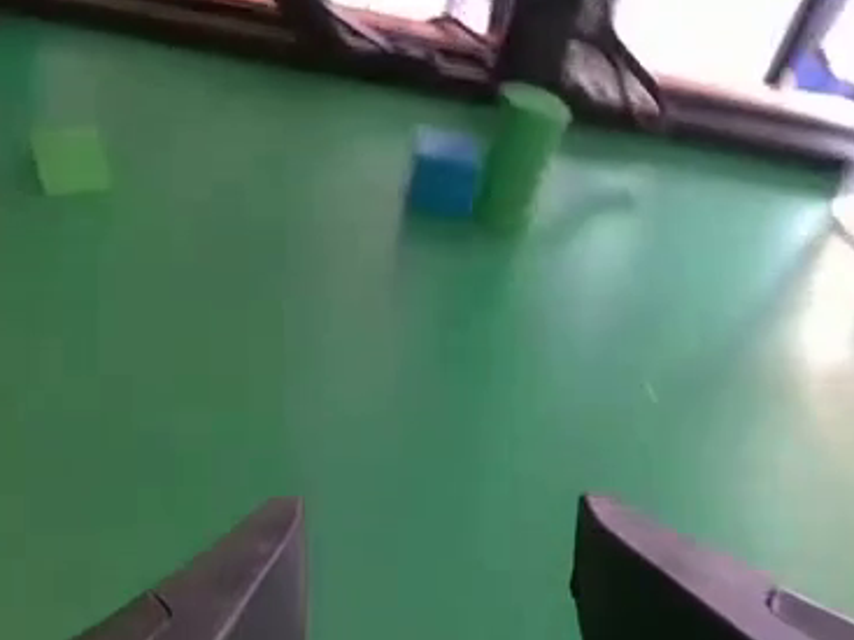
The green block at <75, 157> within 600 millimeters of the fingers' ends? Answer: Yep
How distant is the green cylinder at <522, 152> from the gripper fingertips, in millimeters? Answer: About 280 millimeters
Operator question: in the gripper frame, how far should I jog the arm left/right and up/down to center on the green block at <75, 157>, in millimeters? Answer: 146 millimeters left, 37 millimeters up
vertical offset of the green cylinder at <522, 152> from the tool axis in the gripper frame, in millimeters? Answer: 38 millimeters up
